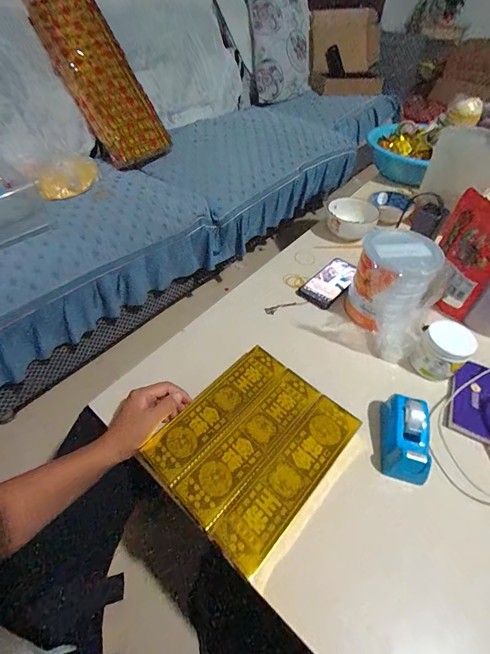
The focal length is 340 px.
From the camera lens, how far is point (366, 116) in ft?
6.63

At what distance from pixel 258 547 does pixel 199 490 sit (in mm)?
92

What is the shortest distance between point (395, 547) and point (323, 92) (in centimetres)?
242.1

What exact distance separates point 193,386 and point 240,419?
14.9 centimetres

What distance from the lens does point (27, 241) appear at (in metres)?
0.91

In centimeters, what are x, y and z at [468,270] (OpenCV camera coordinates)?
(41.0, -10.7, 64.2)

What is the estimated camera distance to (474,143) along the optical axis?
819 millimetres

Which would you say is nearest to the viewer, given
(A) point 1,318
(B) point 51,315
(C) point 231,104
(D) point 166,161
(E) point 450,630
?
(E) point 450,630

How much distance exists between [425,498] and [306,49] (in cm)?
245.2

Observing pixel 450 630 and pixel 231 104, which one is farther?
pixel 231 104

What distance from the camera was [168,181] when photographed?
50.20 inches

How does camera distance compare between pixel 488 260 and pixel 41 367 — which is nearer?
pixel 488 260

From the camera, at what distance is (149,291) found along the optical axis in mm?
1174

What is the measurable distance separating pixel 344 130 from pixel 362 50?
70.9 cm

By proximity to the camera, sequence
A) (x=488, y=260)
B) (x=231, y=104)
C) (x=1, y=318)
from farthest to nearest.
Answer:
(x=231, y=104) → (x=1, y=318) → (x=488, y=260)

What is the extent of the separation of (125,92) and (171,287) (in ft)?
2.35

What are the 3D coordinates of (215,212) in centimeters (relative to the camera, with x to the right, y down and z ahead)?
(-11.5, -43.7, 124.3)

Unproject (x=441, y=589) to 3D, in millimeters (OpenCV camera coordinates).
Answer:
(225, 301, 430)

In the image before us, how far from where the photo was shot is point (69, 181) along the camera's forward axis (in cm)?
105.7

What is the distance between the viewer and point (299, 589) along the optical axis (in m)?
0.43

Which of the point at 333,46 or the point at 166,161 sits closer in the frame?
the point at 166,161

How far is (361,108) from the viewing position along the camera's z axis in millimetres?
2036

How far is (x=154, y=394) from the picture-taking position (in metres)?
0.50
